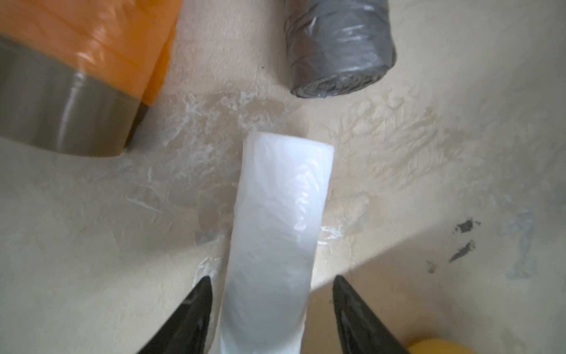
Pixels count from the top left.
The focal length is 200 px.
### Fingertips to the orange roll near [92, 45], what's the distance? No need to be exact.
Measured at the fingertips, my distance to the orange roll near [92, 45] is 11 cm.

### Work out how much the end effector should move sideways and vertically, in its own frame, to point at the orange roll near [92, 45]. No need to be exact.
To center the orange roll near [92, 45] on the tool axis, the gripper moves 6 cm left and 9 cm up.

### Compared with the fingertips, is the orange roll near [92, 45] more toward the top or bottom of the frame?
The orange roll near [92, 45] is nearer the top of the frame than the fingertips.

